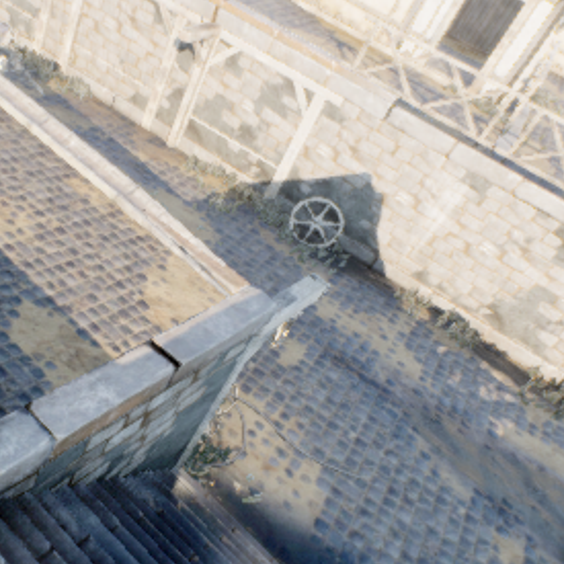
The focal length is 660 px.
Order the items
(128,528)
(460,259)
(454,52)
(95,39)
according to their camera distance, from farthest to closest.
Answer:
(454,52) → (95,39) → (460,259) → (128,528)

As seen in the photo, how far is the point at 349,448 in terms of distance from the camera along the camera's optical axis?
35.1 ft

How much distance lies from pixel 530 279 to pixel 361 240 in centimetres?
349

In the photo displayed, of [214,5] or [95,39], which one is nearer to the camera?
[214,5]

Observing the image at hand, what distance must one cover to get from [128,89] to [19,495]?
13.4 metres

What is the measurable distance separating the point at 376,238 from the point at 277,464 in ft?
23.4

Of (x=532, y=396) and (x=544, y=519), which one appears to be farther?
(x=532, y=396)

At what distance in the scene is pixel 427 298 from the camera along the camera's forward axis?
15338 millimetres

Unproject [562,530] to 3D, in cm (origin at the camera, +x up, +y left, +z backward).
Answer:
(-416, -450, -1156)

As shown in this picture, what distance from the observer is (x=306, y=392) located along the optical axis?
11.3m

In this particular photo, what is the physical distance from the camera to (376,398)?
12.0 metres

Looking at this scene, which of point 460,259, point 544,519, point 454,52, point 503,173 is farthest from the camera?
point 454,52

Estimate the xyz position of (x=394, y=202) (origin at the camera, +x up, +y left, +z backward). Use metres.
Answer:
(1.64, -2.27, -15.02)

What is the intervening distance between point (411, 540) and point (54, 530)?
6.57 metres

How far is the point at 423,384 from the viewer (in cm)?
1305

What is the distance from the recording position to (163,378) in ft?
17.7

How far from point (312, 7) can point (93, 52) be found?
5636 mm

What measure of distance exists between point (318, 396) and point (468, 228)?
5507mm

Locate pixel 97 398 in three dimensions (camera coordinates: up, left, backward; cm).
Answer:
(-91, 142, -481)

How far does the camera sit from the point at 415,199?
48.7ft

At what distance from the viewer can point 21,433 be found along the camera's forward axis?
167 inches

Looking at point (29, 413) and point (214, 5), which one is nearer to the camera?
point (29, 413)

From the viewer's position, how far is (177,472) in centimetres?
825
